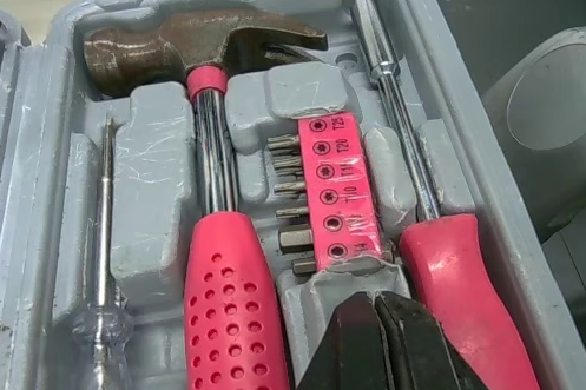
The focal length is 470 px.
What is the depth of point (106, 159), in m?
0.12
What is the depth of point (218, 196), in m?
0.12
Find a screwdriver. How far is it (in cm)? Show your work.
Location: (441, 253)
Edges: (417, 291), (484, 267)
Size in pixels = sqrt((484 - 417)^2 + (291 - 267)^2) = 71 px
Real size ≈ 1.6 cm
Depth = focal length * real size / size in pixels = 470 * 1.6 / 71 = 10.6 cm
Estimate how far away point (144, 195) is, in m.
0.12
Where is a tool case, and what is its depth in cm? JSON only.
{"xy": [30, 124], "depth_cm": 12.0}
